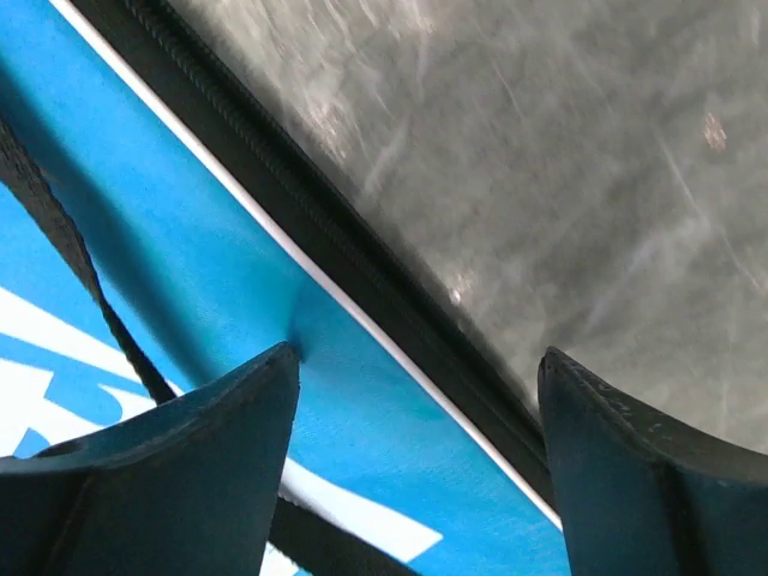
**Question:** Distance from the end of the fingers to the black zipper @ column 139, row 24, please. Report lengths in centimetres. Tell me briefly.
**Answer:** Looks like 10.2 cm.

